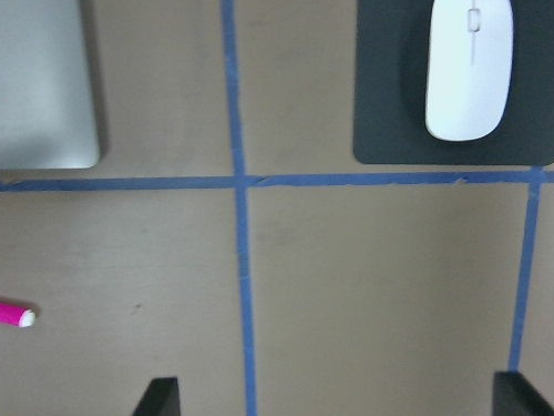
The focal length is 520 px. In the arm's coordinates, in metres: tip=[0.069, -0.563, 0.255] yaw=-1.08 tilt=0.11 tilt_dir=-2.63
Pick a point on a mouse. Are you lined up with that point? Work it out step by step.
Mouse: at (471, 44)
Where the gripper would land: (309, 199)
Gap right in the image ~ 0.114 m
Gap up in the image ~ 0.116 m
Image right, in the arm's axes = (cos(yaw), sin(yaw)) = (cos(-1.08), sin(-1.08)) = (0.471, -0.882)
Image up, in the arm's axes = (-sin(yaw), cos(yaw)) = (0.882, 0.471)
Move = gap right * image right + gap up * image up = 0.114 * (0.471, -0.882) + 0.116 * (0.882, 0.471) = (0.156, -0.046) m
Target = tip + move = (0.069, -0.563) + (0.156, -0.046) = (0.225, -0.609) m
Distance to move = sqrt(0.156**2 + (-0.046)**2) = 0.163 m
Lined up (within 0.02 m)? 0.163 >= 0.02, so no
